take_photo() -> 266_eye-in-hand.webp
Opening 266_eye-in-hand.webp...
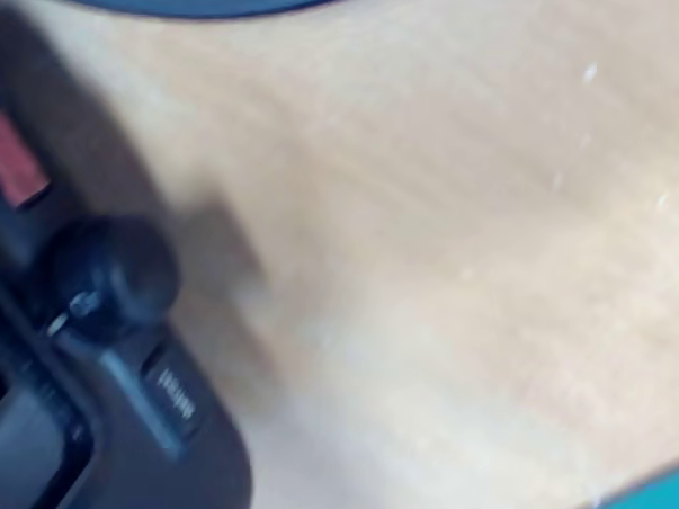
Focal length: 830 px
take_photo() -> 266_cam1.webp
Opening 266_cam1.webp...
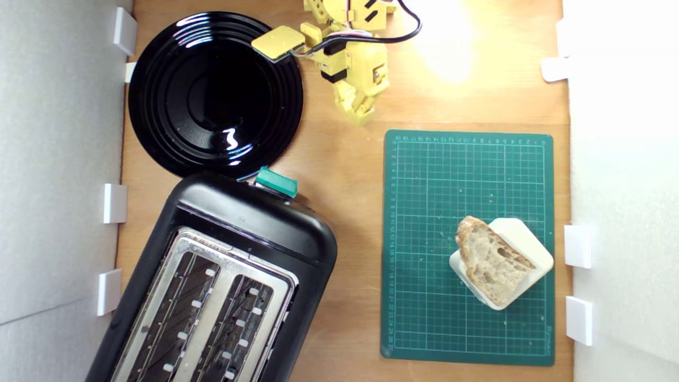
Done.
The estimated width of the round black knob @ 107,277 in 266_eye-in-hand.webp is 3.8 cm.
